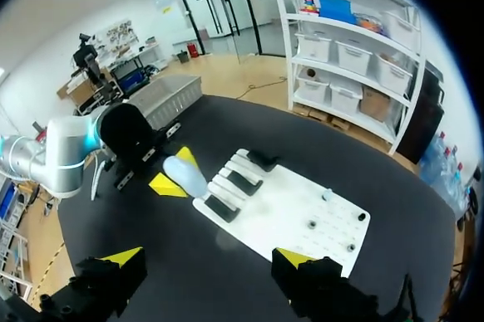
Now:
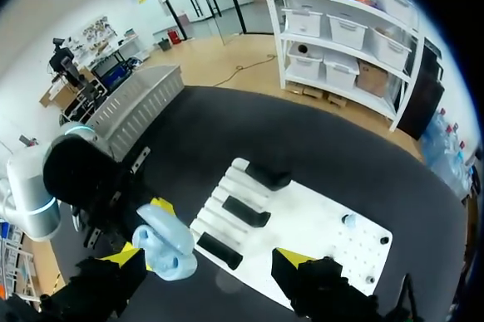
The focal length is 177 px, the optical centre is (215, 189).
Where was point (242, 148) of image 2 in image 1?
[247, 142]
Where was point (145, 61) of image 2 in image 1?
[162, 70]
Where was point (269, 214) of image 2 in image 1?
[261, 182]
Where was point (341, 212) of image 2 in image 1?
[322, 192]
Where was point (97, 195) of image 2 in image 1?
[136, 149]
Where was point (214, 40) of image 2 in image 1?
[231, 57]
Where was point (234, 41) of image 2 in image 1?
[250, 61]
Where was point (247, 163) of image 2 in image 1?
[248, 151]
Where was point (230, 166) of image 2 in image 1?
[235, 154]
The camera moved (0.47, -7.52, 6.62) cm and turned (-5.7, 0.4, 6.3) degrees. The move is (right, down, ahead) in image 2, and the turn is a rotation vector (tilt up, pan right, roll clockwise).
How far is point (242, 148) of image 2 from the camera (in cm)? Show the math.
Match in image 1: (247, 142)
Lens distortion: small
Without the rotation = (247, 142) rotated by (5.7, -0.4, -6.3) degrees = (240, 119)
Disparity in y = 119 - 148 = -29 px
Pixels from centre = 119 - 189 = -70 px
Depth = (focal length * move down - pixels from centre * move ahead) / disparity = (177 * (-7.52) - (-70) * 6.62) / (-29) = (-1331.04 - (-463.4)) / (-29) = -867.64 / (-29) = 29.9 cm
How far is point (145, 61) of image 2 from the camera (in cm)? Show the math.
Match in image 1: (162, 70)
Lens distortion: too large to triangulate
Depth by eye ~ 300.2 cm
